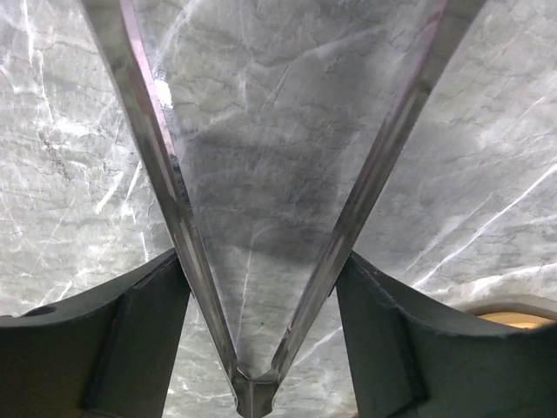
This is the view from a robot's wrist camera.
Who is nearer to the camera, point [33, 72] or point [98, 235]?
Point [33, 72].
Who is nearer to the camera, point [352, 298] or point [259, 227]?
Point [352, 298].
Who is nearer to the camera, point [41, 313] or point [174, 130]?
Point [41, 313].
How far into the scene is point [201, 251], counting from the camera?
15.0cm.
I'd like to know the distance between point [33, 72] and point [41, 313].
8.3cm.
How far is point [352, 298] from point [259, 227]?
5.0cm.
